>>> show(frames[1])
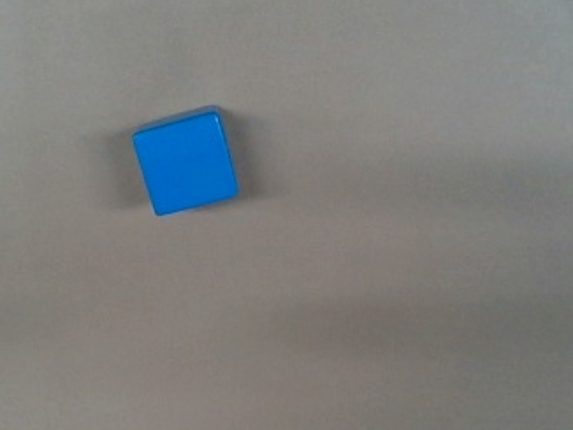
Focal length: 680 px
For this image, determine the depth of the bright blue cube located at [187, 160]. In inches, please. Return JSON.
{"value_in": 15.1}
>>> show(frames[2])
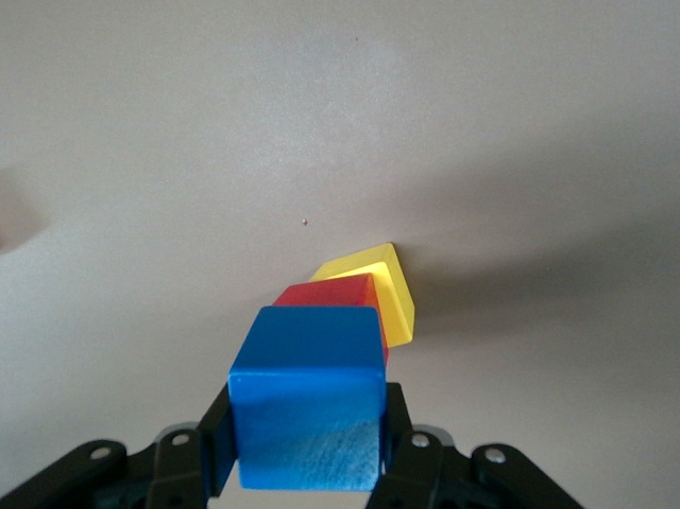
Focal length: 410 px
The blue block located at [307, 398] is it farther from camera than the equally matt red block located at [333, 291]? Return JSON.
{"value": false}
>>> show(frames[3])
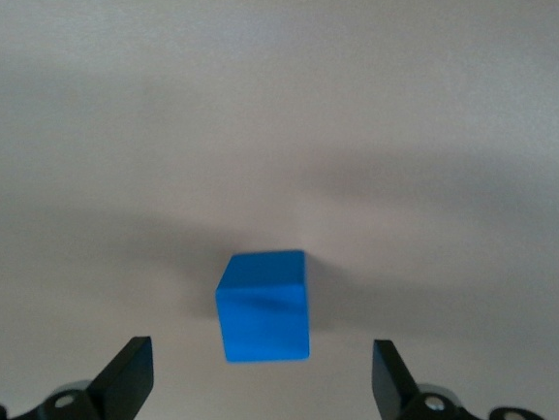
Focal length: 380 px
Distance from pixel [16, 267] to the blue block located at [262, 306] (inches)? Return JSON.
{"value_in": 7.2}
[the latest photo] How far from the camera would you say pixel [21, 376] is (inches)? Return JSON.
{"value_in": 11.6}
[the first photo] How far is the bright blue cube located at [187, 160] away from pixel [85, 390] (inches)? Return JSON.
{"value_in": 7.6}
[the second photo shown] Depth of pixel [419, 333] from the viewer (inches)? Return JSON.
{"value_in": 10.9}
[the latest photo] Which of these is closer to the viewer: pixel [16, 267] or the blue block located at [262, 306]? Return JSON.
{"value": "blue block located at [262, 306]"}
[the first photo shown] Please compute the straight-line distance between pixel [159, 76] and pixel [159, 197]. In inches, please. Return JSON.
{"value_in": 3.2}
